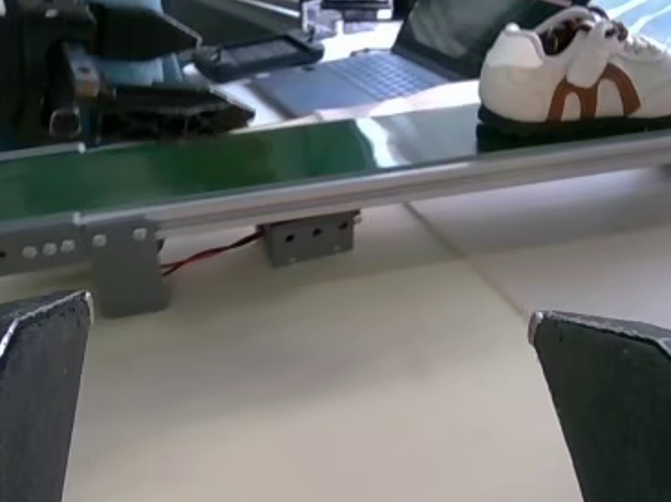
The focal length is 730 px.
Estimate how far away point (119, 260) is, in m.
0.35
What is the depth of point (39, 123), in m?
0.35
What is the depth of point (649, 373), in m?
0.08
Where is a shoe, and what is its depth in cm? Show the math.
Pixel: (575, 75)
Edge pixels: (602, 11), (602, 130)
Apparent size = 130 - 11 = 119 px
Real size ~ 6.4 cm
Distance = focal length * real size / apparent size = 730 * 6.4 / 119 = 39.3 cm
